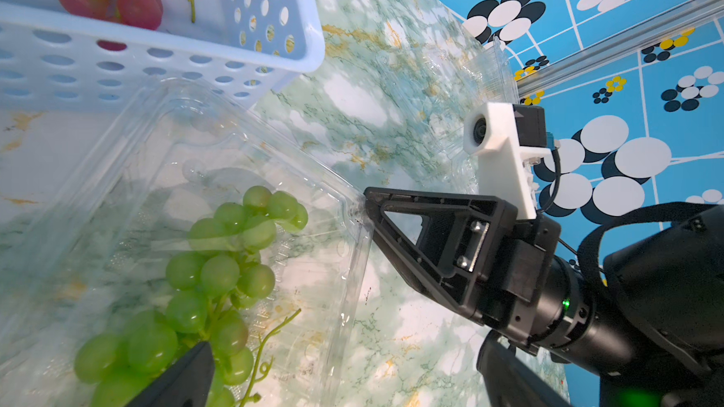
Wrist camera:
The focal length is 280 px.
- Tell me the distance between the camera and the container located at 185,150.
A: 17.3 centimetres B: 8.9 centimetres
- A
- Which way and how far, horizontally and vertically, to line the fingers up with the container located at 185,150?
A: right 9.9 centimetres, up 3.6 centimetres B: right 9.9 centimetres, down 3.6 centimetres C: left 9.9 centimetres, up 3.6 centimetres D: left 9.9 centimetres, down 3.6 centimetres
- C
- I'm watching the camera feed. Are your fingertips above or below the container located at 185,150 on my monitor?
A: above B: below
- B
